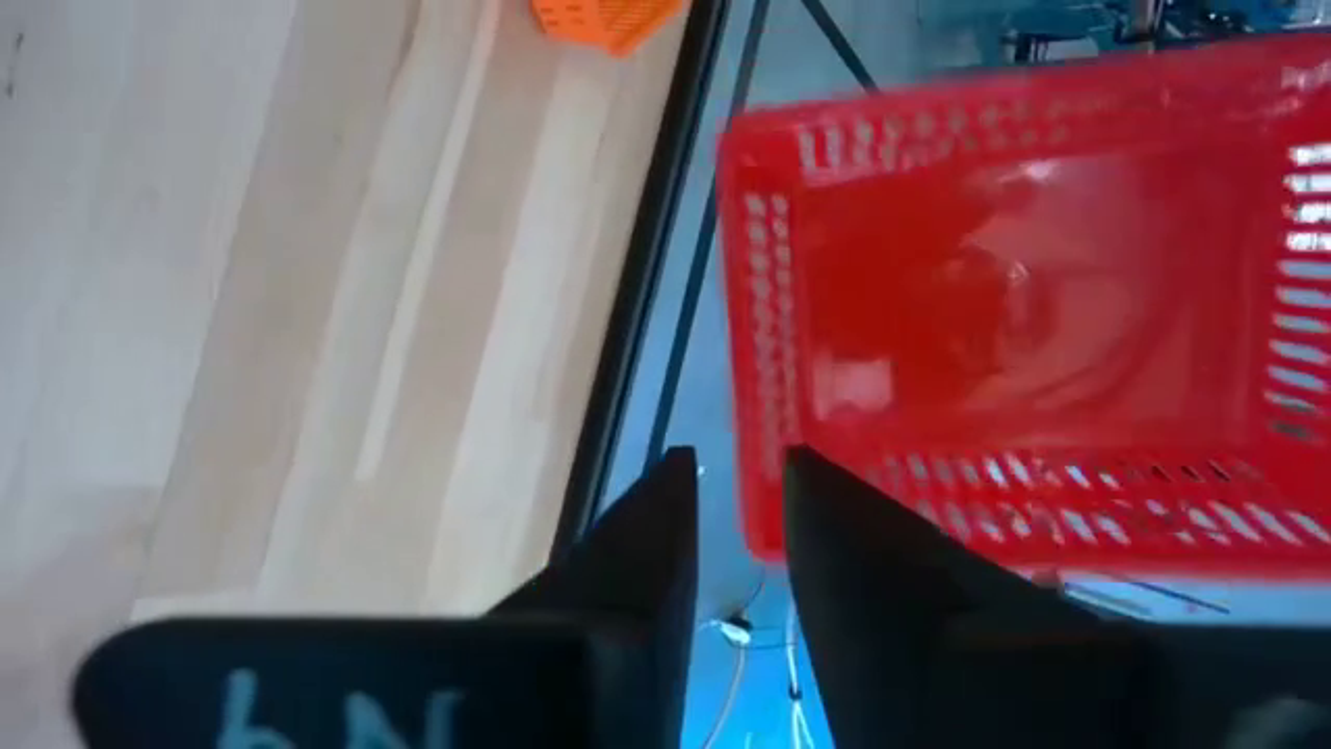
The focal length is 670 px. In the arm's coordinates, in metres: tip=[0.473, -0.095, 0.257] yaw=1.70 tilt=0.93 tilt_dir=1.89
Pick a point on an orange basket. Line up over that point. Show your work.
Orange basket: at (604, 28)
Where the gripper would land: (171, 335)
Offset right in the picture ≈ 0.192 m
Offset up in the picture ≈ 0.145 m
Picture right, in the arm's axes = (cos(yaw), sin(yaw)) = (cos(1.70), sin(1.70)) = (-0.129, 0.992)
Picture up, in the arm's axes = (-sin(yaw), cos(yaw)) = (-0.992, -0.129)
Move = offset right * picture right + offset up * picture up = 0.192 * (-0.129, 0.992) + 0.145 * (-0.992, -0.129) = (-0.169, 0.172) m
Goal = tip + move = (0.473, -0.095) + (-0.169, 0.172) = (0.304, 0.077) m
Distance to move = sqrt((-0.169)^2 + 0.172^2) = 0.241 m
Already lined up (within 0.02 m)? 0.241 >= 0.02, so no
